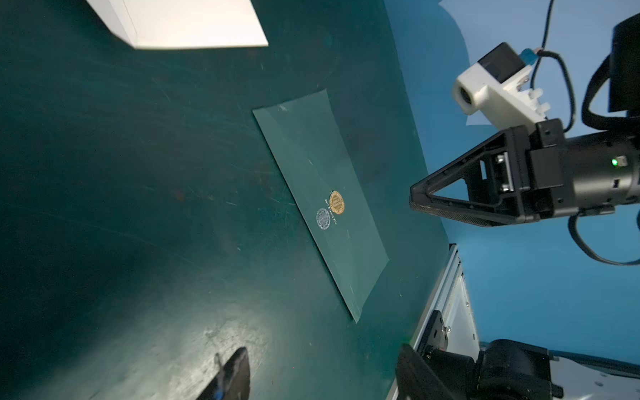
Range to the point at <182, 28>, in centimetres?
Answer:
The depth is 17.0 centimetres.
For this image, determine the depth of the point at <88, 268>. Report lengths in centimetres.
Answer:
11.7 centimetres or so.
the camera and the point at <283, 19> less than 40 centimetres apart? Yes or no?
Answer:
Yes
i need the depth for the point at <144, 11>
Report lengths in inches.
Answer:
Maybe 6.1 inches.
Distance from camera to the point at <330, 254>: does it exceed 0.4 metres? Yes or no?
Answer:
No
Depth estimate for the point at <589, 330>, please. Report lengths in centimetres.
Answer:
The depth is 46.6 centimetres.
